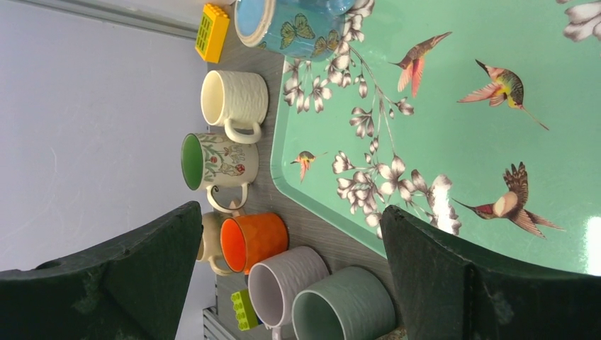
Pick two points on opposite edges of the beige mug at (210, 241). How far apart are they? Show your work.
True span ≈ 11.4 cm
Opposite edges: (206, 213), (215, 273)
Apparent span = √((215 − 206)² + (273 − 213)²) = 61 px
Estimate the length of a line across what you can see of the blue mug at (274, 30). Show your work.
True span ≈ 13.3 cm
Opposite edges: (236, 30), (342, 30)
Apparent span = 342 − 236 = 106 px
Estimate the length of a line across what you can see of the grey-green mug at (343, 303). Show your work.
True span ≈ 11.9 cm
Opposite edges: (293, 303), (392, 303)
Apparent span = 392 − 293 = 99 px
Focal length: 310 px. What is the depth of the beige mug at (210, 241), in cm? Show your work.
Depth = focal length × true span / apparent span = 310 × 11.4 / 61 = 57.9 cm
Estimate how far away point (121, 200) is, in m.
0.688
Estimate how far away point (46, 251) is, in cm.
60.7
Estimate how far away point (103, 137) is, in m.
0.658
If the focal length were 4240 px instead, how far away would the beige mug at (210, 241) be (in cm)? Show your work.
Depth = focal length × true span / apparent span = 4240 × 11.4 / 61 = 792.4 cm
